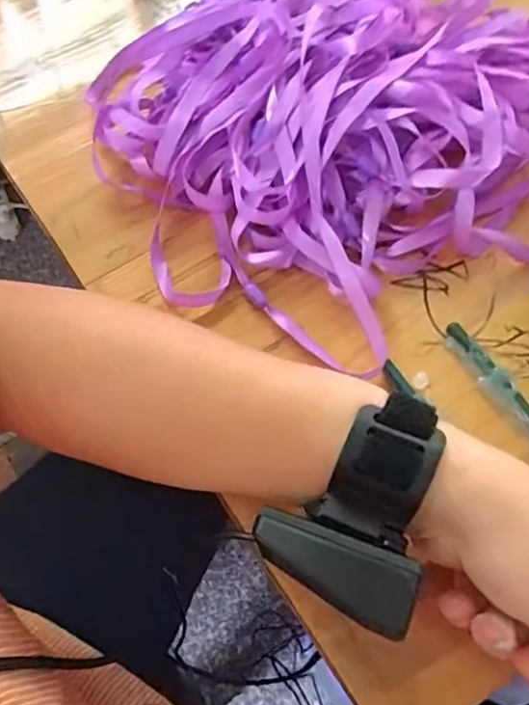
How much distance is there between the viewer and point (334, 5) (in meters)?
0.398

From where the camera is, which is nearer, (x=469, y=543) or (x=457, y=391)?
(x=469, y=543)

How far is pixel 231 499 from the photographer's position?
27.2cm

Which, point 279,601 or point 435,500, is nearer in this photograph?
point 435,500

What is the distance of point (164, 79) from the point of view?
1.236 feet

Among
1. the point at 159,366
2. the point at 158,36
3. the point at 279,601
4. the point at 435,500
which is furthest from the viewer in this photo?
the point at 279,601

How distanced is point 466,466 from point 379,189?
0.642 feet

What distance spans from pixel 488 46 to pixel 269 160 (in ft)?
0.558

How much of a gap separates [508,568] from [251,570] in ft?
2.641

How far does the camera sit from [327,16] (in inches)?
14.98

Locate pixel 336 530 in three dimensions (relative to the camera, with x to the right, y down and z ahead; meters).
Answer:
(0.029, 0.075, 0.225)

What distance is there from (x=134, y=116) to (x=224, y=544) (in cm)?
77.6

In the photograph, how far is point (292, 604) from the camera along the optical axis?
0.856 feet

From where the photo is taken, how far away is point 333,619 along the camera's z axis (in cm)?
26.2

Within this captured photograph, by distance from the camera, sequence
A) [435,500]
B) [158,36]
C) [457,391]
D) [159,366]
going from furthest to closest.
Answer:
[158,36], [457,391], [159,366], [435,500]

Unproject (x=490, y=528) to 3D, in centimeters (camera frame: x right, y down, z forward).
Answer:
(8.3, 6.7, 21.0)

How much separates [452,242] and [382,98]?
0.095m

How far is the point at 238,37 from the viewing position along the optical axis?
15.42 inches

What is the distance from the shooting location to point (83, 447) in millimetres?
267

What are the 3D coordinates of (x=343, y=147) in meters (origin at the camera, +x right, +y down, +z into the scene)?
(0.045, -0.123, 0.358)

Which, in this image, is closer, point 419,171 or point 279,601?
point 419,171

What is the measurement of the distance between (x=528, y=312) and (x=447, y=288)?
0.048 m

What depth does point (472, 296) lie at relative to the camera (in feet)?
1.154
